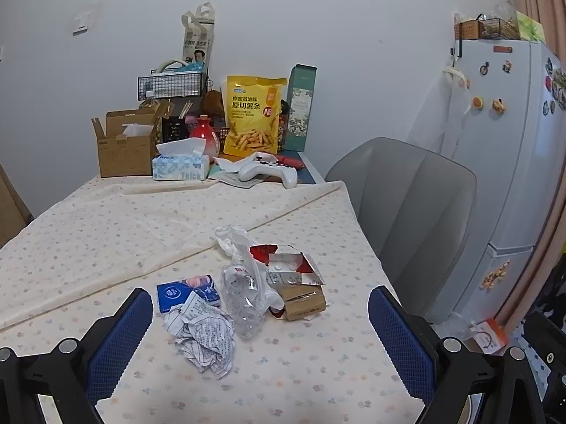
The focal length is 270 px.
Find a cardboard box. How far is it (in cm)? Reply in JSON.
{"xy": [123, 156], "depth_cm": 66.7}
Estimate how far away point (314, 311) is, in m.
0.30
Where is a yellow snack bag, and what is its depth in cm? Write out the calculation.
Position in the image: (252, 101)
Opposite edges: (226, 115), (278, 118)
Span in the image = √((278 − 226)² + (118 − 115)²) = 52 px
Physical span ≈ 18.1 cm
Depth = focal length × physical span ÷ span in the image = 270 × 18.1 ÷ 52 = 94.0 cm
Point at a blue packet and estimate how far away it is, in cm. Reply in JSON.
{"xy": [172, 294], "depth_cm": 30.4}
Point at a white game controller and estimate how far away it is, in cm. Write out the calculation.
Position in the image: (254, 168)
Opposite edges: (240, 169), (297, 178)
Span in the image = √((297 − 240)² + (178 − 169)²) = 58 px
Physical span ≈ 15.1 cm
Depth = focal length × physical span ÷ span in the image = 270 × 15.1 ÷ 58 = 70.3 cm
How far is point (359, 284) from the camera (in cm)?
37.4
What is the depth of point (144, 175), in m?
0.70
